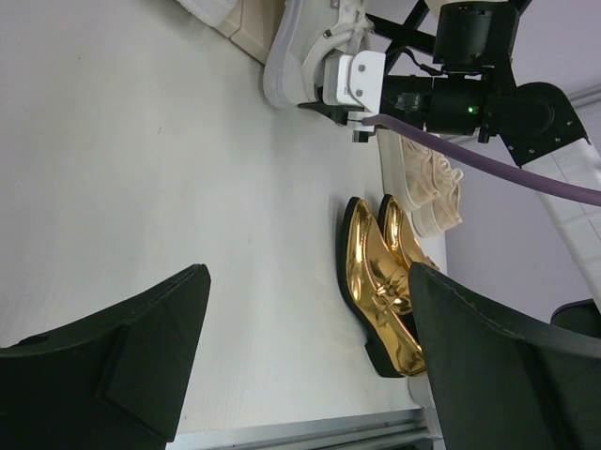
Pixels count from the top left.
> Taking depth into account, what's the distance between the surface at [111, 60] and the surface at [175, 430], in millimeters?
337 millimeters
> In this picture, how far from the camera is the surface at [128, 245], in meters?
0.318 meters
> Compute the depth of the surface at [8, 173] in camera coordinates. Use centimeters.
26.1 centimeters
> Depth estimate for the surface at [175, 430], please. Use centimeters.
11.5 centimeters
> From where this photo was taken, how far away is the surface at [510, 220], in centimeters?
87.7 centimeters
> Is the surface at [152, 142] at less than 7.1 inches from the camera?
no
